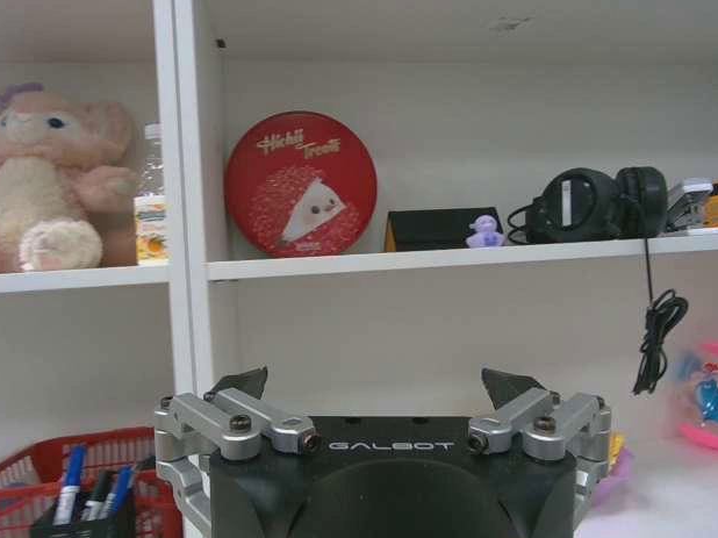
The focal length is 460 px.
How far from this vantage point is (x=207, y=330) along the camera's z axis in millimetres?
463

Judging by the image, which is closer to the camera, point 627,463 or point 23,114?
point 23,114

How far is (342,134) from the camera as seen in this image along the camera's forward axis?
2.157 ft

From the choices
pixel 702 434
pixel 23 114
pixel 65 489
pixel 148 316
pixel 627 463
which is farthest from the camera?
pixel 702 434

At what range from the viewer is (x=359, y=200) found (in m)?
0.657

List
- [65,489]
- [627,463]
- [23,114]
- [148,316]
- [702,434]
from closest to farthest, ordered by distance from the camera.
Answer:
[65,489], [23,114], [627,463], [148,316], [702,434]

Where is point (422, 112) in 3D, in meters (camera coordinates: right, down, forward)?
(0.105, -0.260, 0.754)

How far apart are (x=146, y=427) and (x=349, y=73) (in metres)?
0.634

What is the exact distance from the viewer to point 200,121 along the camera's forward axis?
48.2cm

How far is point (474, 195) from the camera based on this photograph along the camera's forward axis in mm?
765

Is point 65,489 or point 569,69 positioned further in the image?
point 569,69

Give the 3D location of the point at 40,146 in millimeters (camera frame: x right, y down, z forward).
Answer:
(-402, -154, 564)

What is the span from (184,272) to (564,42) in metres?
0.670

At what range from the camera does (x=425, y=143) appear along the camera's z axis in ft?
2.474

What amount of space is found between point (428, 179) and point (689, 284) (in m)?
0.524

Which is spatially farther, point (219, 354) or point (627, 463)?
point (627, 463)

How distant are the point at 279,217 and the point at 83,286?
0.267 meters

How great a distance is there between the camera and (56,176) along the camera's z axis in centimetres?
57.4

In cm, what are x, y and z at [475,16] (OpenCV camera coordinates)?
(16.2, -35.0, 63.0)

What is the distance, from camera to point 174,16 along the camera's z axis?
46.8 cm

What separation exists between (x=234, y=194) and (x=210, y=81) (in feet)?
0.481

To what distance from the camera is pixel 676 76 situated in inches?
32.70

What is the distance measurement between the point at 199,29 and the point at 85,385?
0.523 metres
